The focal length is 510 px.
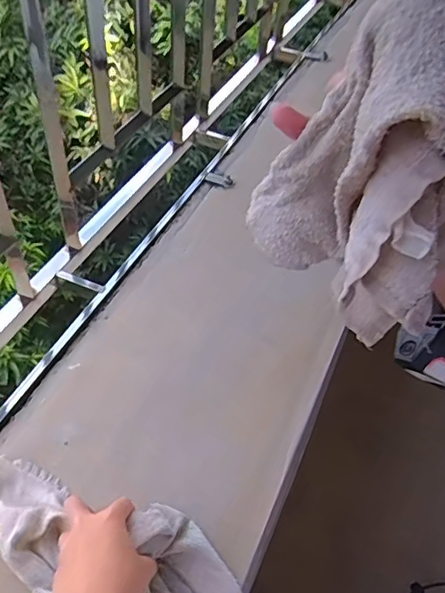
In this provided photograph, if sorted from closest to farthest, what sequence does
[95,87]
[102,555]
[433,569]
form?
1. [102,555]
2. [95,87]
3. [433,569]

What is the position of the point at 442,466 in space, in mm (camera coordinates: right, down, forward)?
(573, 450, 1316)

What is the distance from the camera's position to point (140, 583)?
0.328 metres

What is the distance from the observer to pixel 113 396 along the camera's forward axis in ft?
1.724

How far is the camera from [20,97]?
22.11 inches

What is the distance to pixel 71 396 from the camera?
0.526 m

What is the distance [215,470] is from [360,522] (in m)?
1.028

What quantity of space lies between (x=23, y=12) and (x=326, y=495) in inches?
49.53

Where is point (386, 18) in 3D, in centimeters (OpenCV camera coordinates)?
(7.0, -11.7, 24.0)

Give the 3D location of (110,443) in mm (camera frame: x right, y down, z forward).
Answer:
(-114, 151, 494)

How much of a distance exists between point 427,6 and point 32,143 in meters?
0.477

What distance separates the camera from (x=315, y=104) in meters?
1.271

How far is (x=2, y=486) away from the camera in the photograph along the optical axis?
0.444 meters

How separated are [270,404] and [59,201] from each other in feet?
1.215

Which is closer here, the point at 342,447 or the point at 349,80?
the point at 349,80

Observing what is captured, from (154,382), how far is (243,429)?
108 mm

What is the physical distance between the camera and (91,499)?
0.453m

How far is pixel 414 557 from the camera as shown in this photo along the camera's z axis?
4.308 ft

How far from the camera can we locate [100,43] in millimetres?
623

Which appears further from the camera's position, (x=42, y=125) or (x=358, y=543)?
(x=358, y=543)

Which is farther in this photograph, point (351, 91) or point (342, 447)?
point (342, 447)

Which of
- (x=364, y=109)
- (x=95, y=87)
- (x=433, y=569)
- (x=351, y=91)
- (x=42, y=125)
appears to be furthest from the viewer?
(x=433, y=569)

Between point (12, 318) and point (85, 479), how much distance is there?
24.8cm
